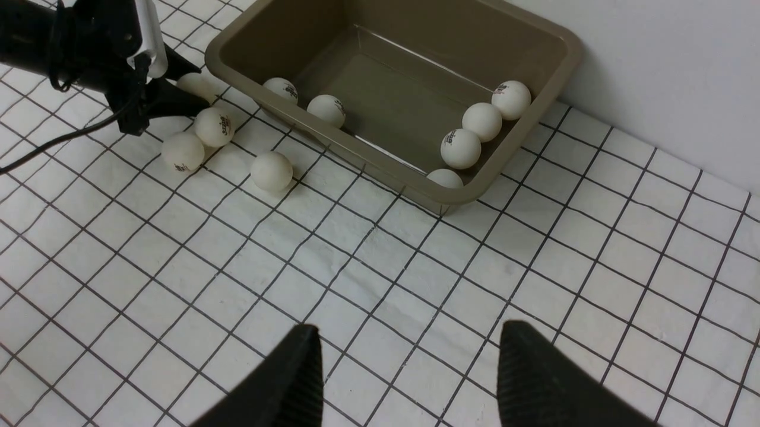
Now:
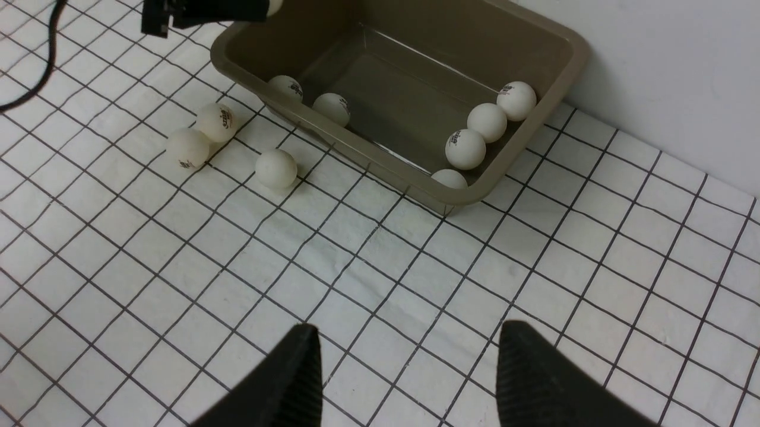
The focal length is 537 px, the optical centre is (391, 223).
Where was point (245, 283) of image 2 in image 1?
[241, 285]
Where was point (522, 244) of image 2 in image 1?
[518, 243]
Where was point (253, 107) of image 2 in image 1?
[248, 110]
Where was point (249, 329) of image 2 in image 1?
[245, 331]
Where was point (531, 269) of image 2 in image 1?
[527, 267]
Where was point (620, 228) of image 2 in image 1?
[615, 225]
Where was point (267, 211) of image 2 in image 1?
[263, 213]
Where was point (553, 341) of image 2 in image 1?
[551, 339]
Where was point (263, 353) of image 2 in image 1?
[261, 355]
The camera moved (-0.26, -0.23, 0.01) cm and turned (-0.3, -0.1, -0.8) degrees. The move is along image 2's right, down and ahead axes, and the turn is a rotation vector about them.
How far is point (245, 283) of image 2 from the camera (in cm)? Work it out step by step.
Same point in image 1: (241, 285)
Lens distortion: small
With the camera's turn undone = (241, 285) rotated by (0.3, 0.1, 0.8) degrees = (241, 280)
Disparity in x = 241 - 245 = -4 px, too small to triangulate
Depth by eye ≈ 50.4 cm
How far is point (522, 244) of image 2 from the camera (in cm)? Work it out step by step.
Same point in image 1: (518, 243)
Lens distortion: small
With the camera's turn undone = (518, 243) rotated by (0.3, 0.1, 0.8) degrees = (519, 242)
Disparity in x = 519 - 522 = -3 px, too small to triangulate
Depth by eye ≈ 51.5 cm
